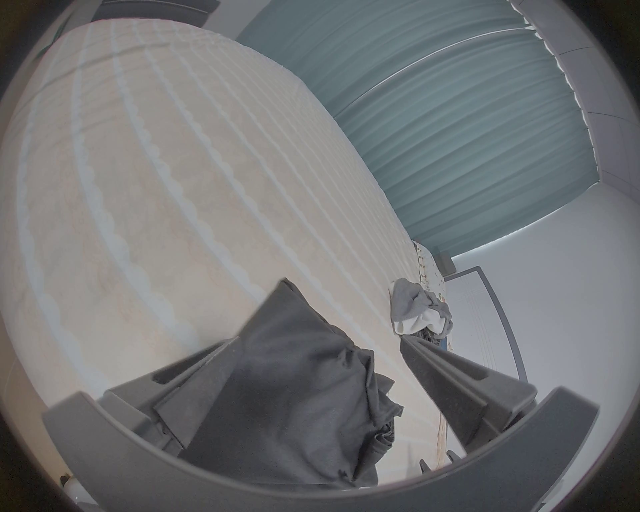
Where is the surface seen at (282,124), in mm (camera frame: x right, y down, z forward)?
(-93, -332, 362)

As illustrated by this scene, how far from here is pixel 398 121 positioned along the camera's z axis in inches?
43.25

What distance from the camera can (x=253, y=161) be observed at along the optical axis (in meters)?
0.24

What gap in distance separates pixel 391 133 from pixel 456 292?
1378mm

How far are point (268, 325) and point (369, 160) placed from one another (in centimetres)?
158.2

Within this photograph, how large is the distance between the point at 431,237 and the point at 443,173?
61.5cm

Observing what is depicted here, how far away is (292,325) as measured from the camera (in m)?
0.16

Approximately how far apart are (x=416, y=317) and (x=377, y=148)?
4.629 feet

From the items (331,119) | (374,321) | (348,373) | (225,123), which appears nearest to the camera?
(348,373)

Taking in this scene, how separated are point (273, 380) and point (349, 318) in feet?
0.57

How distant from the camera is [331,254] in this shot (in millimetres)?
308

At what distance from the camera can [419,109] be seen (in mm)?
980

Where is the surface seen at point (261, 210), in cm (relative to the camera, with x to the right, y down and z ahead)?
(-7.7, -6.2, 22.0)

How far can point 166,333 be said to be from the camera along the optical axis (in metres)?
0.10

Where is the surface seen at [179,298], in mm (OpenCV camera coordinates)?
(-114, 34, 115)

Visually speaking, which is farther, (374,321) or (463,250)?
(463,250)

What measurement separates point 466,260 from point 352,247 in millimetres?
1607

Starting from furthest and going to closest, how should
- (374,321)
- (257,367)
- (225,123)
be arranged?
(374,321) → (225,123) → (257,367)

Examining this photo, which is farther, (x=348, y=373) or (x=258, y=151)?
(x=258, y=151)

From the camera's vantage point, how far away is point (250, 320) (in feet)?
0.50

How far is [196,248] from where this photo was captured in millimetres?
140

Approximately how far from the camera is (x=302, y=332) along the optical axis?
0.540 ft

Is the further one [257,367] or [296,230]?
[296,230]
